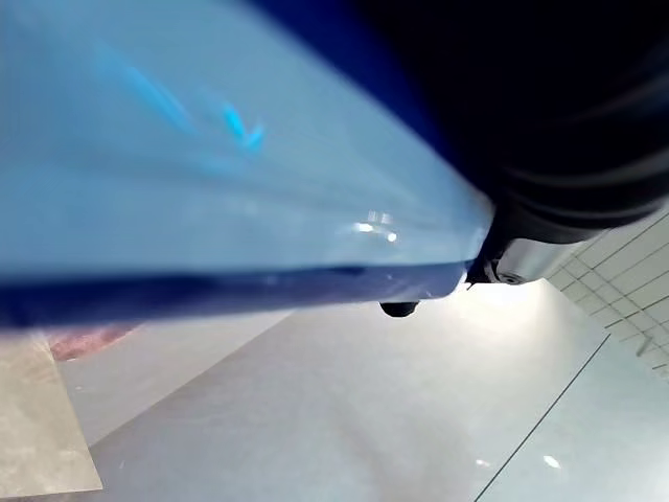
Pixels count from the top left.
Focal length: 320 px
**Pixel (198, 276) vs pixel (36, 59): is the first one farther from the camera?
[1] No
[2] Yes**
2

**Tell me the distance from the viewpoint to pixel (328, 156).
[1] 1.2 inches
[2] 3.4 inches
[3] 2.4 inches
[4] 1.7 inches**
3

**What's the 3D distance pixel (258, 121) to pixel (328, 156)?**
0.7 inches

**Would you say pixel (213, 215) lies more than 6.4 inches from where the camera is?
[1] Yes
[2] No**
2

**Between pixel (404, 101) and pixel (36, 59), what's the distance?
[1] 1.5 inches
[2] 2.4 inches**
2

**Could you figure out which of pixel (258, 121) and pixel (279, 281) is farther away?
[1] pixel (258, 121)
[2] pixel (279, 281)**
2

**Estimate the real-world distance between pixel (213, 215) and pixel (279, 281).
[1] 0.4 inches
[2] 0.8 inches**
2

